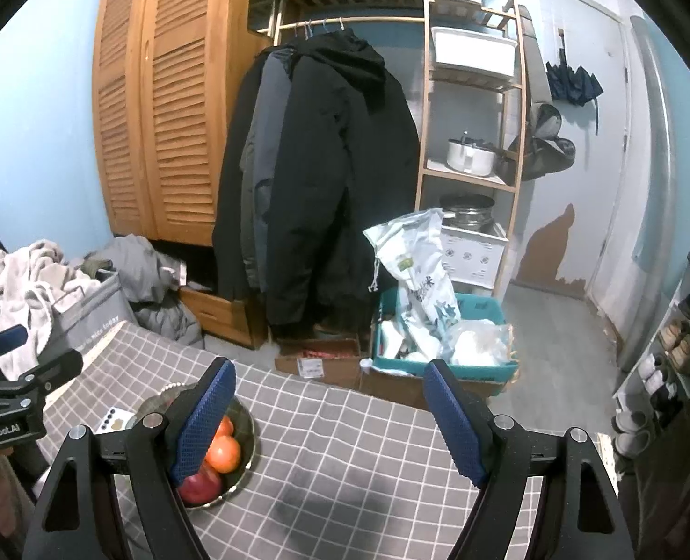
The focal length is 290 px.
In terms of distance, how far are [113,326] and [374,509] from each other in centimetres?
71.6

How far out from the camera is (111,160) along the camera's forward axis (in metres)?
0.796

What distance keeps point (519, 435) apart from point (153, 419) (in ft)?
0.352

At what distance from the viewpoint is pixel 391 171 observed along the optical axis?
72.0 cm

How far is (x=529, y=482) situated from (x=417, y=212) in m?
0.599

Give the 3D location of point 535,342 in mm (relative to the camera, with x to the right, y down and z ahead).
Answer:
(914, 288, 1137)

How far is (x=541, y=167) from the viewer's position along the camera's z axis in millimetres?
675

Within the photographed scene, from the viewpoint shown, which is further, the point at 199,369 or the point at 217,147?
the point at 217,147

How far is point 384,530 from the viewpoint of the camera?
28.6cm

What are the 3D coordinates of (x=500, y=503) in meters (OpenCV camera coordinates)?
(0.035, 0.049, 0.042)

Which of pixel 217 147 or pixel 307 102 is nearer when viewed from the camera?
pixel 307 102

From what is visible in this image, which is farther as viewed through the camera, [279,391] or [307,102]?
[307,102]

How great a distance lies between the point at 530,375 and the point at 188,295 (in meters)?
1.419

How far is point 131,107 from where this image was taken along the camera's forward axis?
2.132 ft

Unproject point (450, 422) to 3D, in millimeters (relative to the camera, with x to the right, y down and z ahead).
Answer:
(35, 46, 82)

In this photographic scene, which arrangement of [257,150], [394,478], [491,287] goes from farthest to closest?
[491,287]
[257,150]
[394,478]

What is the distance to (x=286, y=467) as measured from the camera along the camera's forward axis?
1.154 ft

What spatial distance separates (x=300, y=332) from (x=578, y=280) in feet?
5.730

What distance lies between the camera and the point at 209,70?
0.560 meters

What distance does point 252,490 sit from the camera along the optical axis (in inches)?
12.59

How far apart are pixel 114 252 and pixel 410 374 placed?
0.985 metres

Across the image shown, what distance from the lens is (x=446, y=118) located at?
0.880 meters

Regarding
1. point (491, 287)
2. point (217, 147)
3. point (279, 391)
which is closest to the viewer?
point (279, 391)
